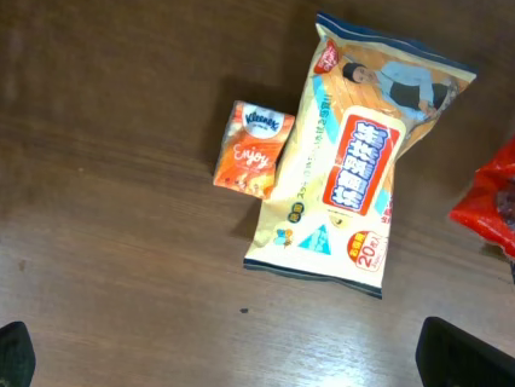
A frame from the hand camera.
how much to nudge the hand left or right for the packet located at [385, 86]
That's 12.9 centimeters to the right.
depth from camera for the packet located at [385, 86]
Close to 32.2 centimeters.
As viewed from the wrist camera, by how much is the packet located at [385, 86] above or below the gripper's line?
Roughly 1.6 centimeters up.
